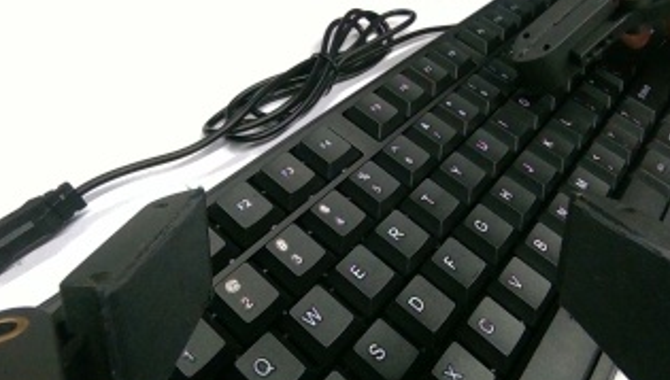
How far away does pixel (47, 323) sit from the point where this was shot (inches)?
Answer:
Its depth is about 2.5 inches.
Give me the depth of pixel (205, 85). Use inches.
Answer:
8.1 inches or so.
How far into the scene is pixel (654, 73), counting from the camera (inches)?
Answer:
I'd say 9.0 inches.
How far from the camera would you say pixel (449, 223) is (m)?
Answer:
About 0.153 metres from the camera.
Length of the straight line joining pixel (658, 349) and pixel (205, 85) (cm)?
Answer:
Best guess: 18.9 centimetres.
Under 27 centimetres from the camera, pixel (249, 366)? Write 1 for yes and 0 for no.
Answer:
1
